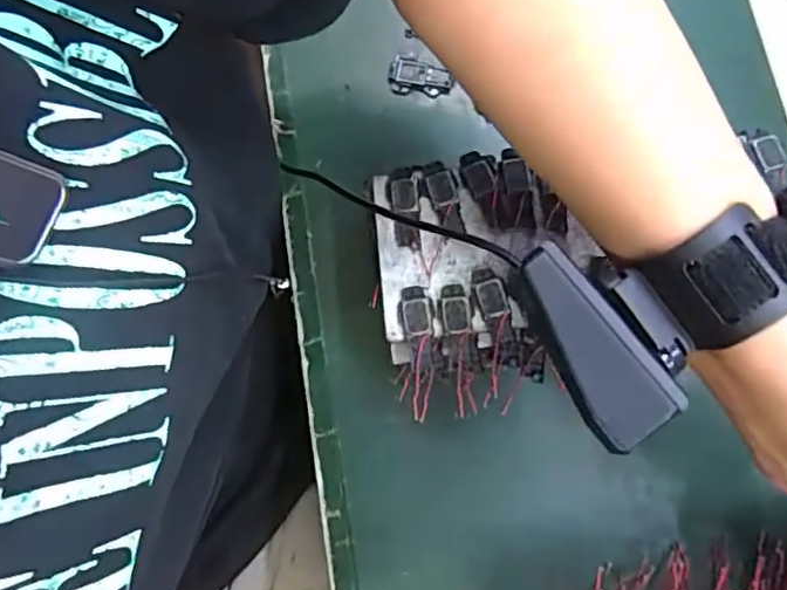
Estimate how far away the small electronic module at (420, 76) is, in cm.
39.2
